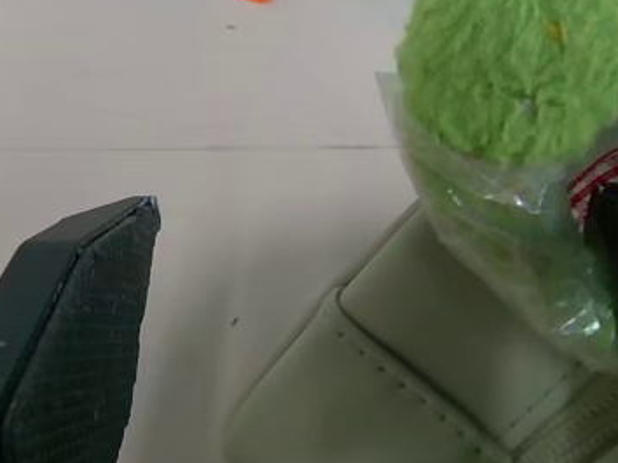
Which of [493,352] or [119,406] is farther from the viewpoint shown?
[493,352]

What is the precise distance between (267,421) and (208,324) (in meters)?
0.069

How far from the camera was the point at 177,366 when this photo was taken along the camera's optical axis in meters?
0.200

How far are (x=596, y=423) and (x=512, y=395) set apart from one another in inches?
0.55

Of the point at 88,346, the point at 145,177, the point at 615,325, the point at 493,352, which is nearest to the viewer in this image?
the point at 88,346

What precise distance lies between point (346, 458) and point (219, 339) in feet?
0.267

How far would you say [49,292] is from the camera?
2.78 inches

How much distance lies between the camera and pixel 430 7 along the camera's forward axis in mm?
95

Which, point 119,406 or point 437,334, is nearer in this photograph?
point 119,406

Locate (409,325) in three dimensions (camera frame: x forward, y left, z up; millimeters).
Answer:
(128, -18, -17)

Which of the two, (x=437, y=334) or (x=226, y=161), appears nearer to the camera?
(x=437, y=334)

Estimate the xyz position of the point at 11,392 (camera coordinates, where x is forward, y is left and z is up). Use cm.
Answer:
(6.1, 2.6, -1.4)

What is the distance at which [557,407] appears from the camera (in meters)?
0.117

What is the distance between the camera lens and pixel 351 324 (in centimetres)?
13.4

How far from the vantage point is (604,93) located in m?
0.089

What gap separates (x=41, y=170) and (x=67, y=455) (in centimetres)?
18.1

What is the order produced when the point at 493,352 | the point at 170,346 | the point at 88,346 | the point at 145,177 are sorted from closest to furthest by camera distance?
1. the point at 88,346
2. the point at 493,352
3. the point at 170,346
4. the point at 145,177

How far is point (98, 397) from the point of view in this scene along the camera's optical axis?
7.8 cm

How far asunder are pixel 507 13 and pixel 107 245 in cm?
5.9

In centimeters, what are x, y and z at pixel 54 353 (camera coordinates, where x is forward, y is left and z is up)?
(6.8, 2.5, -1.2)

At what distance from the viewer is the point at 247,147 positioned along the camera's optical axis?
0.985 ft

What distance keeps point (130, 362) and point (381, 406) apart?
2.34 inches

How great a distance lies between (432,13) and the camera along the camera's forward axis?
0.094m
